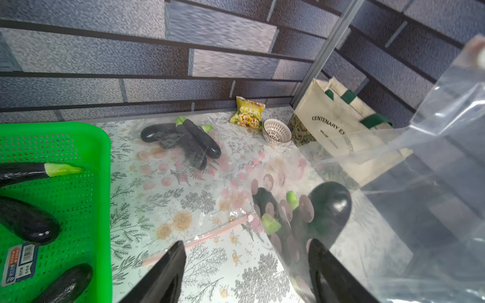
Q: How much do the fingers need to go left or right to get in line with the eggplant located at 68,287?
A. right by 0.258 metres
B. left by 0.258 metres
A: B
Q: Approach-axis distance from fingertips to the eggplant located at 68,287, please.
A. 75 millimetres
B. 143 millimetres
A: A
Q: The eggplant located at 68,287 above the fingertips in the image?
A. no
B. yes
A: A
